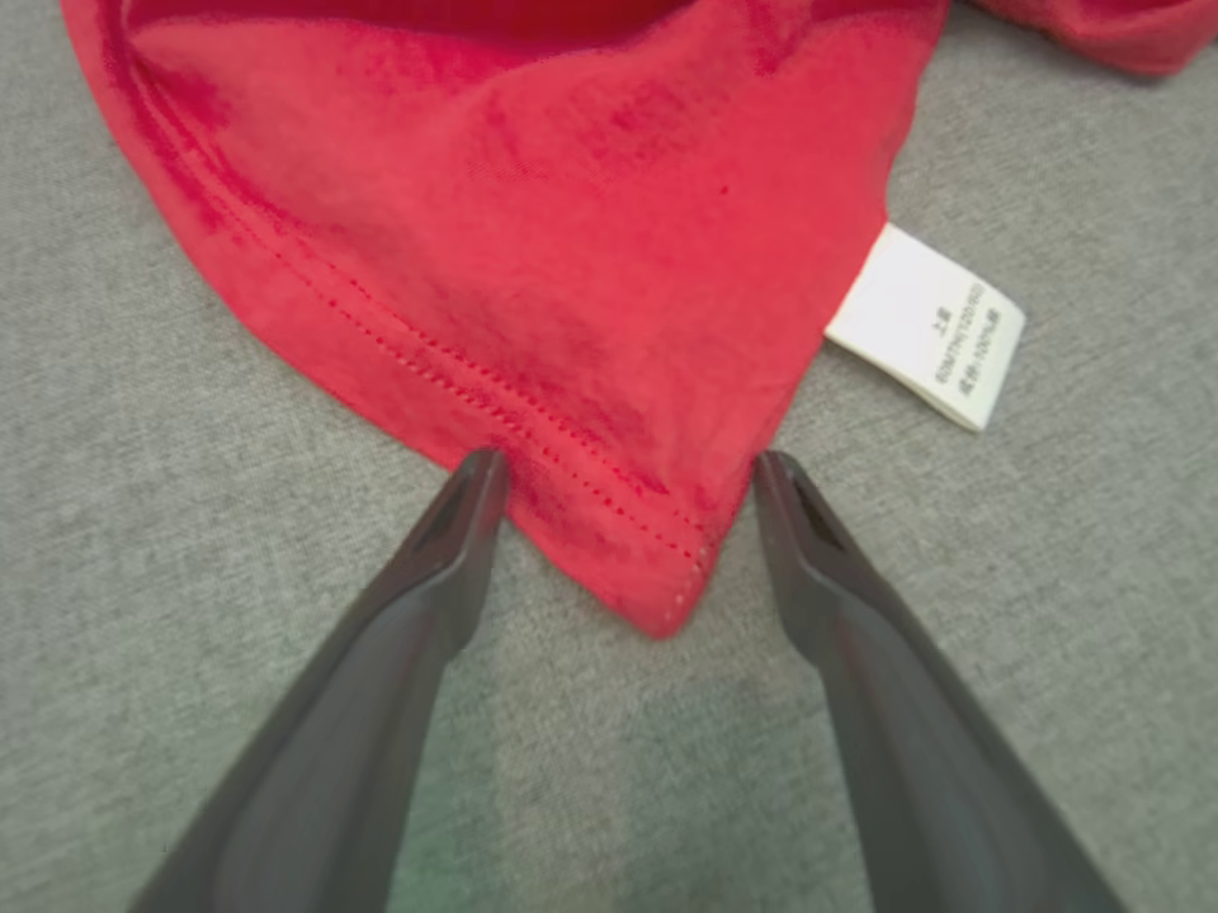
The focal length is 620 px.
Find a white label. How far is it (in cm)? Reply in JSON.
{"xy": [928, 325], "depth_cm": 10.5}
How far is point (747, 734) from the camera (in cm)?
8.9
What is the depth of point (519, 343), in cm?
10.0
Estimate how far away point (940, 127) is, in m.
0.130
